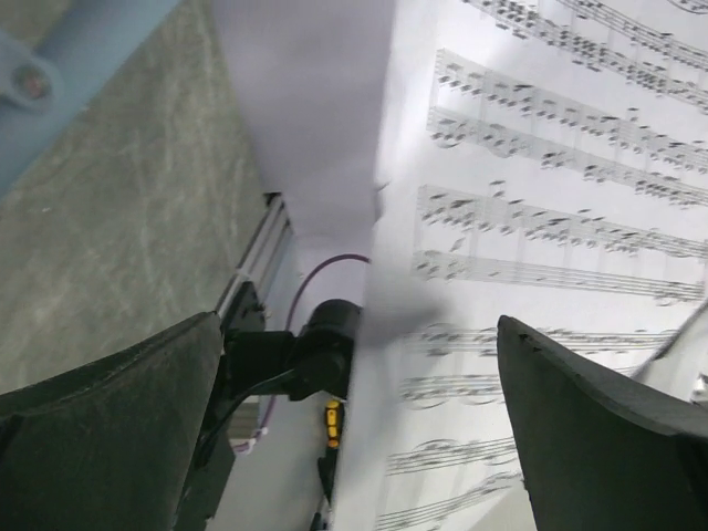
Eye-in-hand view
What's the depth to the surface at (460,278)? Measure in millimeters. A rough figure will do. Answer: From the look of it, the surface at (460,278) is 149 millimeters from the camera.
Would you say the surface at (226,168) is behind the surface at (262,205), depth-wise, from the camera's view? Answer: no
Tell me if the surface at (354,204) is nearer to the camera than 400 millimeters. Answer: no
